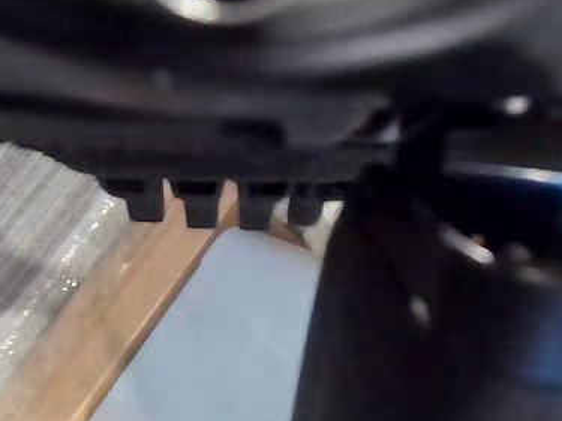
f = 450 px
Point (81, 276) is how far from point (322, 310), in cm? 74.2 cm
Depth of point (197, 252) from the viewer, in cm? 59.5 cm
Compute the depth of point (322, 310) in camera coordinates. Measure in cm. 6.4 cm
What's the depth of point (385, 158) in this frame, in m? 0.064 m
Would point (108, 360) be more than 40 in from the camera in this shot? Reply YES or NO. NO
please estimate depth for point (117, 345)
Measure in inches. 23.3 in
